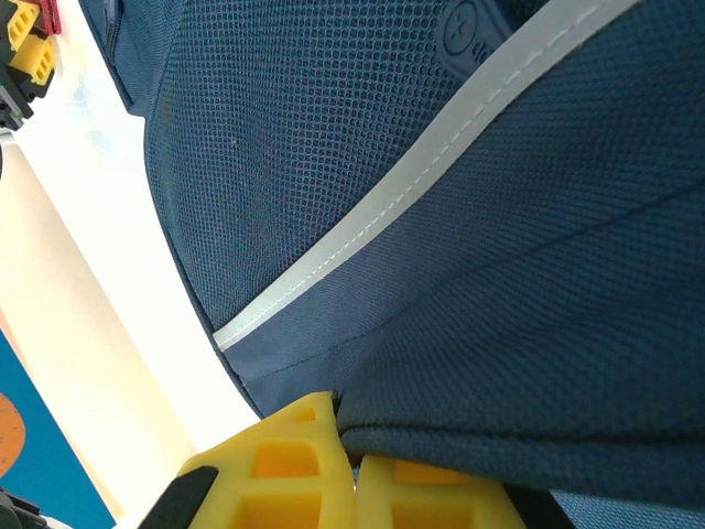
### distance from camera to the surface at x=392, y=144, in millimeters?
around 106 mm

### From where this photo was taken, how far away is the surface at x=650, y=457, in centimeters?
around 4.8 cm

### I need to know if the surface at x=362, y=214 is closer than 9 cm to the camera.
no

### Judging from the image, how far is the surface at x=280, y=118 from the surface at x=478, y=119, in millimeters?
around 63 mm

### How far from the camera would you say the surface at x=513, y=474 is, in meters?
around 0.054 m

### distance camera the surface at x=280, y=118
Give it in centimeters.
around 12.8 cm

